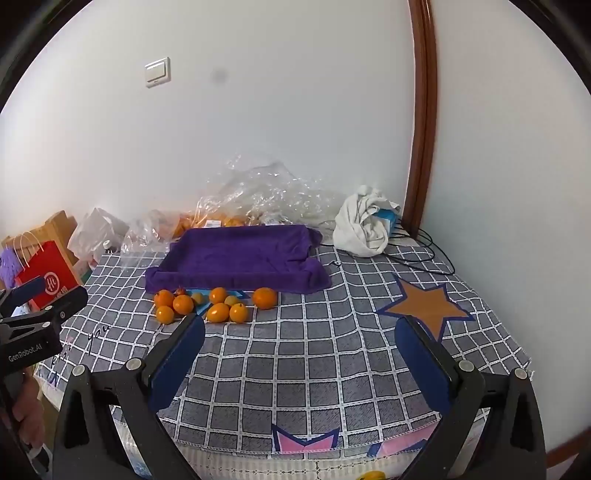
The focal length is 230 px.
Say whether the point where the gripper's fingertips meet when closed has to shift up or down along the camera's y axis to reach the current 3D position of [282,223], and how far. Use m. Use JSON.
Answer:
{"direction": "up", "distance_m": 0.114}

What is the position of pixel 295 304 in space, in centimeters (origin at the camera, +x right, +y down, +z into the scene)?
(-0.8, 9.5, 40.1)

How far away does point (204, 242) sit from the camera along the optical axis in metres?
0.580

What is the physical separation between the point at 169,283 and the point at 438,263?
63.4 cm

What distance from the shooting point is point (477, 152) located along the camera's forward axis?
385mm

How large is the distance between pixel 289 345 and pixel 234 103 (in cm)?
62.5

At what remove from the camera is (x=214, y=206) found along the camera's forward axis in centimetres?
66.3

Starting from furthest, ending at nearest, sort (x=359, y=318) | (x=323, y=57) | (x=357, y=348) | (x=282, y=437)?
(x=323, y=57) → (x=359, y=318) → (x=357, y=348) → (x=282, y=437)

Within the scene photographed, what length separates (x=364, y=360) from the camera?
0.924 feet

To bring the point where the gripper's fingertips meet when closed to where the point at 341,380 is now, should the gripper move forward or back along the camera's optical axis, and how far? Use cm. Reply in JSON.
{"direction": "forward", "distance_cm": 13.7}

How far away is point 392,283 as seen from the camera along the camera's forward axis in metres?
0.436

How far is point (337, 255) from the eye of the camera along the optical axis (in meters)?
0.521

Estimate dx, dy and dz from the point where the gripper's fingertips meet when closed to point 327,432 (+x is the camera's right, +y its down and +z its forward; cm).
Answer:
(3.2, 18.2, 8.1)

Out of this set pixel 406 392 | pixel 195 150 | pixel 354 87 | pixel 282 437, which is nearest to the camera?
pixel 282 437

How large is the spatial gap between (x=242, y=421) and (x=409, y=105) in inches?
33.75

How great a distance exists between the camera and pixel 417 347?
0.080m

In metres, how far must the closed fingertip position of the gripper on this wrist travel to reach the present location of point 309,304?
0.274

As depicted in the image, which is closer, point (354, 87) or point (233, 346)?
point (233, 346)

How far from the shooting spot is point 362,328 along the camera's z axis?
13.15 inches

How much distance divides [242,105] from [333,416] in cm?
72.4

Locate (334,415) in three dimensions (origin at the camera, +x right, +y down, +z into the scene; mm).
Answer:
(44, 204, 227)

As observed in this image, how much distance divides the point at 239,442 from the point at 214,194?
2.127ft

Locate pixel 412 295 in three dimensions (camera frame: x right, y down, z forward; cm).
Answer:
(21.9, 8.7, 40.0)

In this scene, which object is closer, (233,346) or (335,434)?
(335,434)

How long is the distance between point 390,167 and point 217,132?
55.3cm

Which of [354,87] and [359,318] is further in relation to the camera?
[354,87]

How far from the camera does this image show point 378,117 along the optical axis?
22.73 inches
